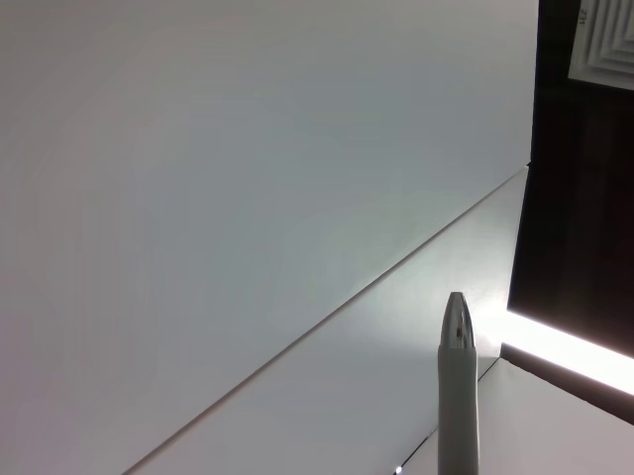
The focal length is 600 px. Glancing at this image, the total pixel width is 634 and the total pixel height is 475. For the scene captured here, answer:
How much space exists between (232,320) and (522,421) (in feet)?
2.242

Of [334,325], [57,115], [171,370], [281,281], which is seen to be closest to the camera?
[57,115]

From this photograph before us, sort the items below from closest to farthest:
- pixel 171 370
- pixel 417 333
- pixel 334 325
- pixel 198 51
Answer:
pixel 198 51 < pixel 171 370 < pixel 334 325 < pixel 417 333

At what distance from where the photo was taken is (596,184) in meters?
2.444

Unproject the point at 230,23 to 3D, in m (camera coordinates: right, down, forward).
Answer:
(-0.057, -0.156, 0.436)

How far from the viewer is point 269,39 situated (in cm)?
46.7

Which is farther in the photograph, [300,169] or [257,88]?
[300,169]

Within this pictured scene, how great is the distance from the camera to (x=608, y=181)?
2413mm

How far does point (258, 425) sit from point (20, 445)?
249 millimetres

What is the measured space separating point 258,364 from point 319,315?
90 mm

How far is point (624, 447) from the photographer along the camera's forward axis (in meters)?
0.963

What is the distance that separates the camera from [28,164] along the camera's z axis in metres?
0.366

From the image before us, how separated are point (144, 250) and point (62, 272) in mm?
60

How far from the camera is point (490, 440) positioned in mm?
987

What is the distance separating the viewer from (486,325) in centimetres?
103.7

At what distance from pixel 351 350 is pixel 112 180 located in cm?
39.1

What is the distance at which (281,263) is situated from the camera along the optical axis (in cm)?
56.2

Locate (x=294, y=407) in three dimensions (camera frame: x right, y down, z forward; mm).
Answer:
(-17, 182, 657)

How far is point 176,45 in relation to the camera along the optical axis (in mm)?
411

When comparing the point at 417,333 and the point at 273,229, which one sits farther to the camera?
the point at 417,333

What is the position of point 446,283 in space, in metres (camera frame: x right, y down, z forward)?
(0.192, 0.061, 0.853)

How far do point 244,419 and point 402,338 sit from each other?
28.6cm

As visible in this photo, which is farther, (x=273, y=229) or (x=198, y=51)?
(x=273, y=229)
